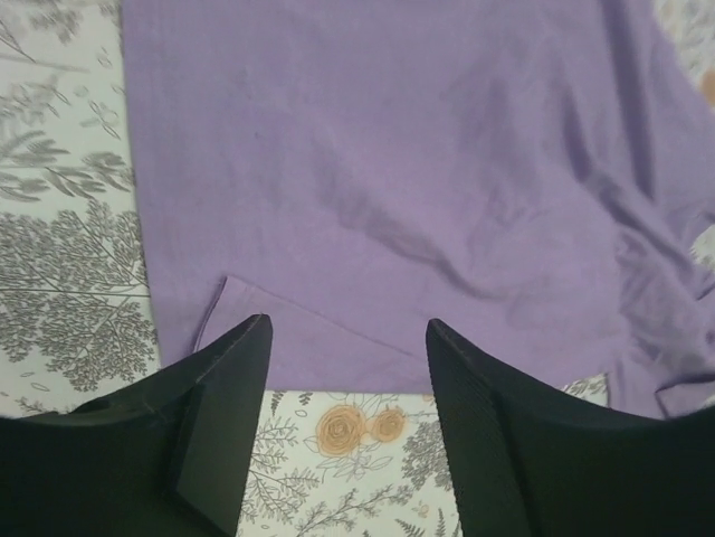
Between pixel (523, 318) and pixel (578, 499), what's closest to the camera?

Pixel (578, 499)

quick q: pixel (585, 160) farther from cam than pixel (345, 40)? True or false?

True

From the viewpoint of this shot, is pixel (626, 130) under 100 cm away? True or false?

True

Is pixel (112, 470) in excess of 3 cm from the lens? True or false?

True

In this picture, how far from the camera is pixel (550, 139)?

37.7 cm

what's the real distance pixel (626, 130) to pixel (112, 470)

49.7 cm

